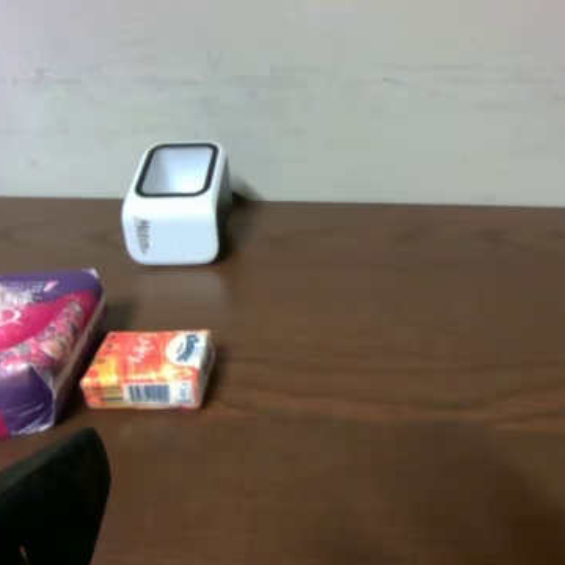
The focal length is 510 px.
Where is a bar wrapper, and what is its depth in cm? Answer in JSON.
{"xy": [149, 366], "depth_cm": 31.5}
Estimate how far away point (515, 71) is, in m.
0.514
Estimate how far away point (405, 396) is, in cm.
33.4
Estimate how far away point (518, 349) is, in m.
0.373
